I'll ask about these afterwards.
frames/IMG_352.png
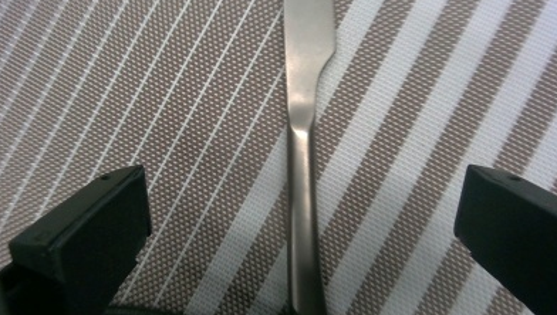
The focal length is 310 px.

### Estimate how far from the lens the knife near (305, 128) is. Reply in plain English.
About 4.9 inches.

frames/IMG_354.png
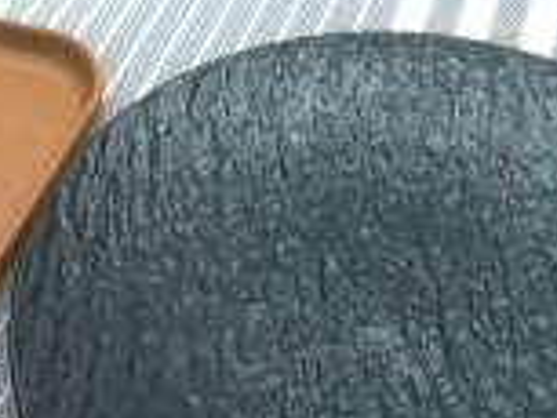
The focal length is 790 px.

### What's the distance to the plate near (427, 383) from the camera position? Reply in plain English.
It's about 8.6 inches away.

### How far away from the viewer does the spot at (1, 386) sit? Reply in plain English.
That's 8.5 inches.

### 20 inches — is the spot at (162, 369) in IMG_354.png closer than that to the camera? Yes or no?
yes

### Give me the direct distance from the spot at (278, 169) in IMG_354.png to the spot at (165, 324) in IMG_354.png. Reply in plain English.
They're about 2.6 inches apart.

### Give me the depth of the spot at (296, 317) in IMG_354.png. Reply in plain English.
9.0 inches or so.

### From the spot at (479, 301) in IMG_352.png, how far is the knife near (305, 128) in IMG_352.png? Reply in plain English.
Straight line: 3.7 inches.

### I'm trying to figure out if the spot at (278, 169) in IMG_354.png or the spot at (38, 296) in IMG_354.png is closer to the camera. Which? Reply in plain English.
The spot at (38, 296) in IMG_354.png is nearer the lens.

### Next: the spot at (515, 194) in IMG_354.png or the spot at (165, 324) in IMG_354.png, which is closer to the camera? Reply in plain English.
It looks like the spot at (165, 324) in IMG_354.png is nearer.

